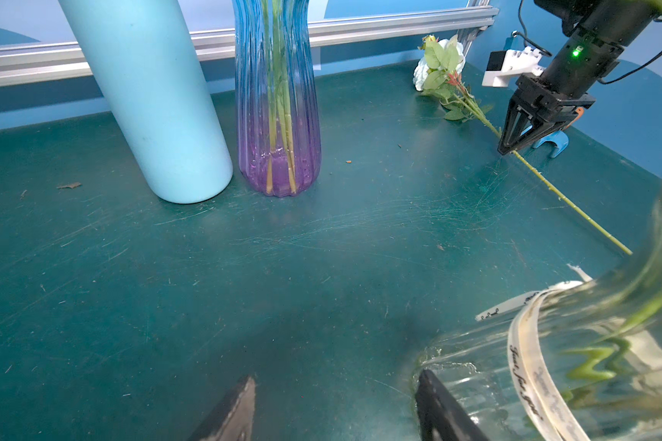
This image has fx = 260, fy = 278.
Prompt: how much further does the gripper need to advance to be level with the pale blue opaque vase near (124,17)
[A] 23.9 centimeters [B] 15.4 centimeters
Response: [B]

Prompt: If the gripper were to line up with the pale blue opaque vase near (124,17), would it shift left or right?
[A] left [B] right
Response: [A]

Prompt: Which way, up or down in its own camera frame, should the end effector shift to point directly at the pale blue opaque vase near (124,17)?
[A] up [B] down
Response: [A]

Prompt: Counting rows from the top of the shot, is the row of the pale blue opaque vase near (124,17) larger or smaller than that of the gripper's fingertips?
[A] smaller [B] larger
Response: [A]

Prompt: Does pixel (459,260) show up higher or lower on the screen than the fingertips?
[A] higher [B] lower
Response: [A]

